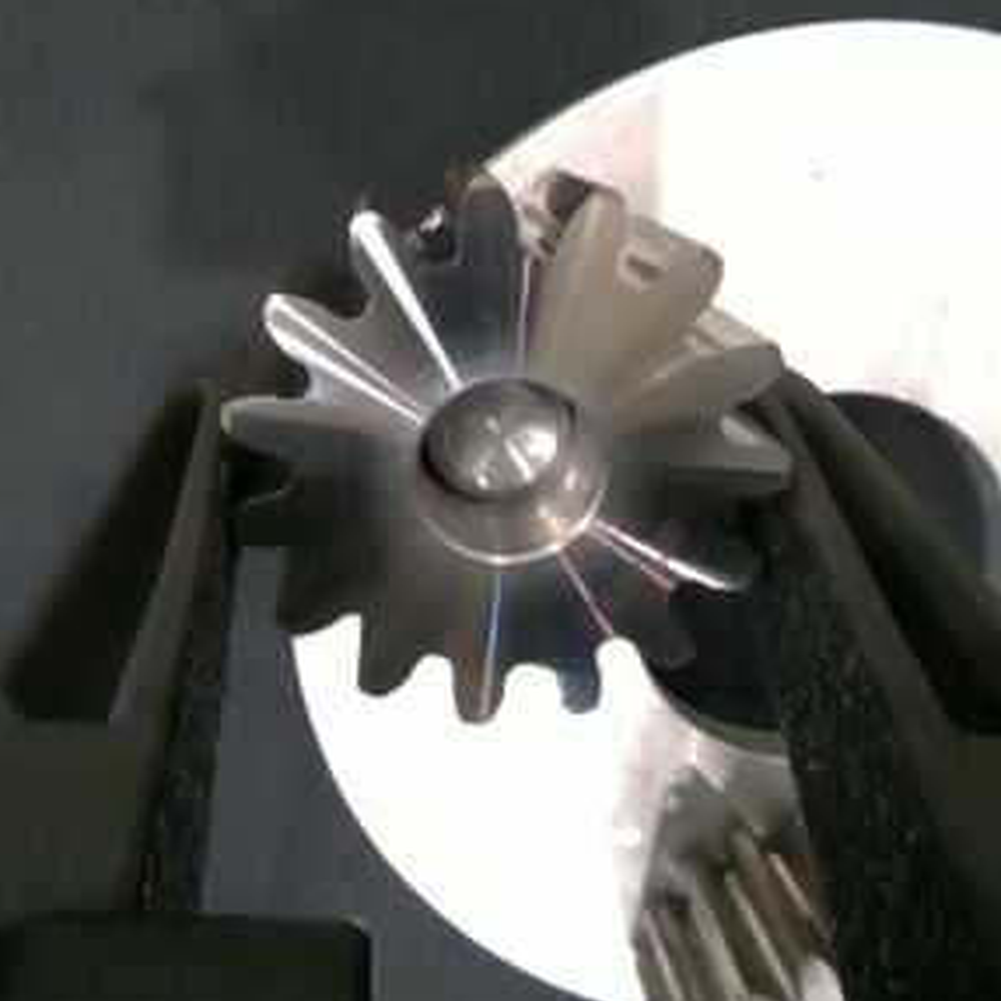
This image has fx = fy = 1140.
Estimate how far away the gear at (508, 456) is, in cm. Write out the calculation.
Physical size ~ 4.4 cm
Edge pixels: (479, 180), (531, 664)
Apparent size = sqrt((531 - 479)**2 + (664 - 180)**2) = 487 px
Distance = focal length * physical size / apparent size = 1140 * 4.4 / 487 = 10.3 cm
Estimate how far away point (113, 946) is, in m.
0.062
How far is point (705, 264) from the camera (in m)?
0.101
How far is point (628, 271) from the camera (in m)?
0.104
